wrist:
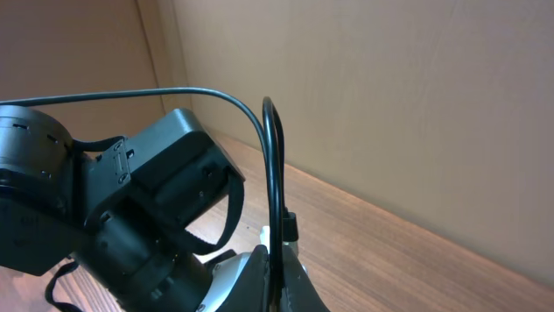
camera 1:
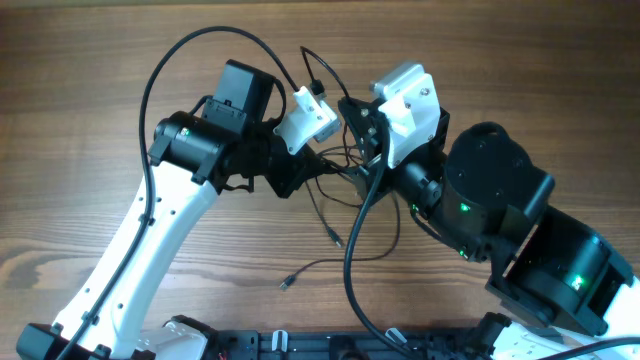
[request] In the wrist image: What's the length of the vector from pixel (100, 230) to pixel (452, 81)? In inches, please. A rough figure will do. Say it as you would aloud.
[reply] Twenty-two inches.
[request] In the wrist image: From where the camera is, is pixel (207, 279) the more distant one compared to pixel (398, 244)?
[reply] No.
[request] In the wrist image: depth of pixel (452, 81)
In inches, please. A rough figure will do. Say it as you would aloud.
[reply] Nineteen inches.
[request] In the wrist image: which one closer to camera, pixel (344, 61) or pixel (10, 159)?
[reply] Pixel (10, 159).
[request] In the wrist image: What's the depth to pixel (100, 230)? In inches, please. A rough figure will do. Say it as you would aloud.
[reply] Seven inches.
